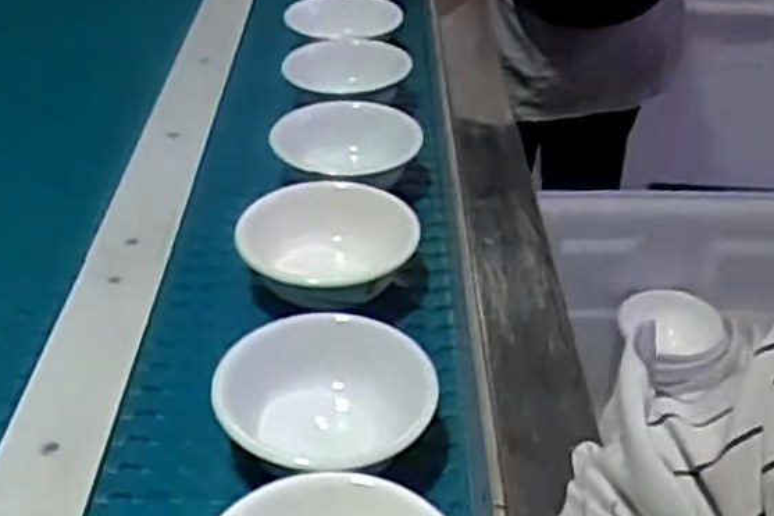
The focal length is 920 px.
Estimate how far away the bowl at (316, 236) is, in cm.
60.3
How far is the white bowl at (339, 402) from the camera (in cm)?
48.3
